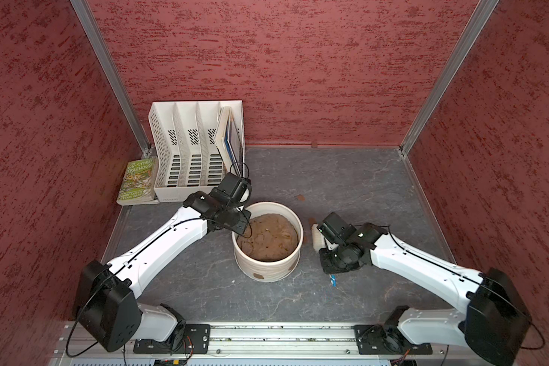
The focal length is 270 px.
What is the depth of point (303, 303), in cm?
82.3
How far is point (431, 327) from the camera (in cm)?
55.6
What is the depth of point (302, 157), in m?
1.21
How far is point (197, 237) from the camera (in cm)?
54.5
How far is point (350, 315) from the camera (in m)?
0.80
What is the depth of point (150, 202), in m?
1.02
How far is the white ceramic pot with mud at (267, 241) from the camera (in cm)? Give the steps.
Physical span ≈ 23.9 cm
Endpoints: (267, 200), (267, 282)
Apparent span = 282 − 200 = 82 px
Depth = focal length × physical span / apparent span = 270 × 23.9 / 82 = 78.7 cm
